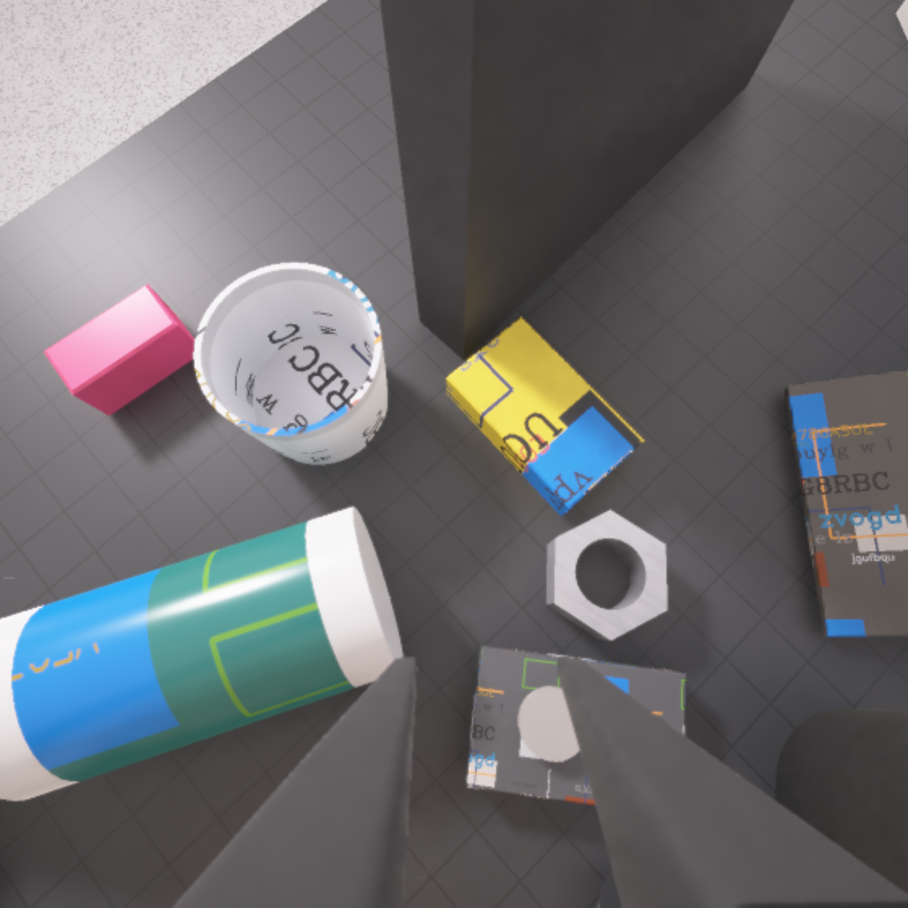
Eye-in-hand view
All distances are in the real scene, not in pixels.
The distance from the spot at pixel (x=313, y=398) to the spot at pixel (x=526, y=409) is 8.4 centimeters.
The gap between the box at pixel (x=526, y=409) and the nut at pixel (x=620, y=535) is 0.7 centimeters.
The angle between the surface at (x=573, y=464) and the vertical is 90 deg.
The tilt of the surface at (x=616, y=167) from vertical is 0 deg.
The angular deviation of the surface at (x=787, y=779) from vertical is 7 deg.
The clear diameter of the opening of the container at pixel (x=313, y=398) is 5.7 centimeters.
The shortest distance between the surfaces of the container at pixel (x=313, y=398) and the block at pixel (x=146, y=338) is 2.5 centimeters.
